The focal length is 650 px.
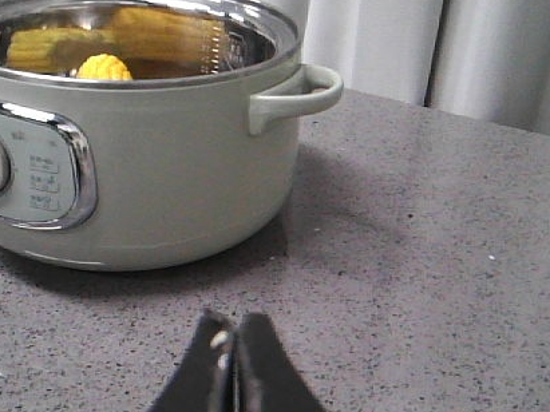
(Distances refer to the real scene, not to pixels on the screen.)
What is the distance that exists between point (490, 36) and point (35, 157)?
47.1cm

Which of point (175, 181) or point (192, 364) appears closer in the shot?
point (192, 364)

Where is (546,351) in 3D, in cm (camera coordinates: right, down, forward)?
(15.2, 8.1, 38.5)

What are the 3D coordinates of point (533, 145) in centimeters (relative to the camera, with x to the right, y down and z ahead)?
(24.1, -5.8, 63.2)

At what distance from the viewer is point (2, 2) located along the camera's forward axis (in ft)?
1.525

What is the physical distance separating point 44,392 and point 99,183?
109mm

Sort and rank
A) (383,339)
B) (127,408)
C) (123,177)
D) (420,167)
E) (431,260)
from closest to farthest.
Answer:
(127,408) → (123,177) → (383,339) → (431,260) → (420,167)

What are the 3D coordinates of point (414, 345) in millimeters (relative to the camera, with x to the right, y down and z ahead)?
(78, 78, 378)

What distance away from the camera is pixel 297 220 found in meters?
0.484

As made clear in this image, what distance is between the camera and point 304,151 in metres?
0.584

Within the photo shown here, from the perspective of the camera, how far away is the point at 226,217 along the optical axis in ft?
1.288

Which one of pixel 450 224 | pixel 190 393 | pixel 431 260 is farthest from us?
pixel 450 224

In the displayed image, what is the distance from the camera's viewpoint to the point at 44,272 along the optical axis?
405 mm

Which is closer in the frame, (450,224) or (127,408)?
(127,408)

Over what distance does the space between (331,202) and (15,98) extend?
0.841 ft

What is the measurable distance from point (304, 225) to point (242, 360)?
1.258 feet

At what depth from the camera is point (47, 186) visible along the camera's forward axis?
1.127 feet

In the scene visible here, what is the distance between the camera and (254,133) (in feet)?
1.226

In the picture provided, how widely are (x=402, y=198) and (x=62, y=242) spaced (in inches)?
10.72

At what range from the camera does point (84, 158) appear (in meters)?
0.337

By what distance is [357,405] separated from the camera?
33.7 centimetres

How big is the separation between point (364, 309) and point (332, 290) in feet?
0.078
